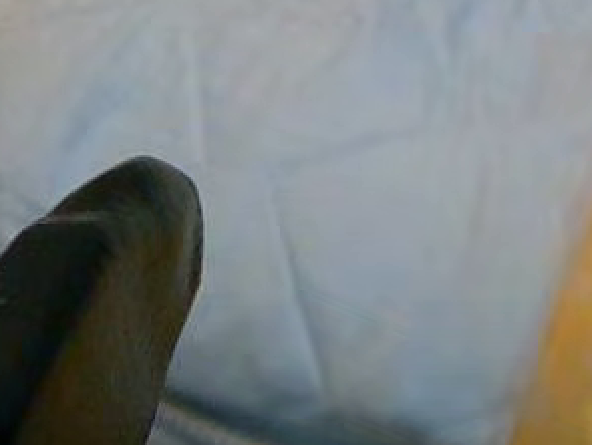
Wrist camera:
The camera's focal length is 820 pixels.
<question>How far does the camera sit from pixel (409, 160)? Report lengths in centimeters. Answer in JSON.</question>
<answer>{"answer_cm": 33}</answer>
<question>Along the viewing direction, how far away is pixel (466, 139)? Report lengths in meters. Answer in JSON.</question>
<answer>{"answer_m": 0.33}</answer>
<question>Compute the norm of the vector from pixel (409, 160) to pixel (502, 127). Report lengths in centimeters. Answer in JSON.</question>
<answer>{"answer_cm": 4}</answer>
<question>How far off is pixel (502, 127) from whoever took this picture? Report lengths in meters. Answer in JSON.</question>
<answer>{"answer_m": 0.33}</answer>
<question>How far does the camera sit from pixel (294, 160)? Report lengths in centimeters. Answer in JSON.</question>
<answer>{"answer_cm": 34}</answer>
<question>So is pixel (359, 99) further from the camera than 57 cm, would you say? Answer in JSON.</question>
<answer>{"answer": false}</answer>
